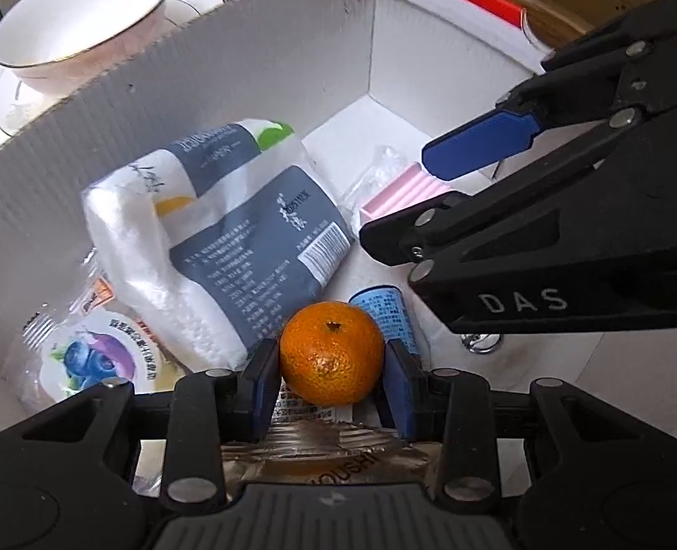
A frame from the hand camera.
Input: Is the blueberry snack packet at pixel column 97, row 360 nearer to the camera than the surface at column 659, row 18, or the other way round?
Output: The surface at column 659, row 18 is closer to the camera.
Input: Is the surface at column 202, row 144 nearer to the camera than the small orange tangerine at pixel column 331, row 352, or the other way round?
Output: The small orange tangerine at pixel column 331, row 352 is closer to the camera.
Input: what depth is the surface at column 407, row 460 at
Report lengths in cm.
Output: Approximately 14.8 cm.
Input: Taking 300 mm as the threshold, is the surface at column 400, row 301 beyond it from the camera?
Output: No.
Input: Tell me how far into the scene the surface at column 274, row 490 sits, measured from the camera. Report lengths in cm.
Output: The depth is 6.3 cm.
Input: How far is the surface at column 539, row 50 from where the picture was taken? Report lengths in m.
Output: I'd say 0.177 m.
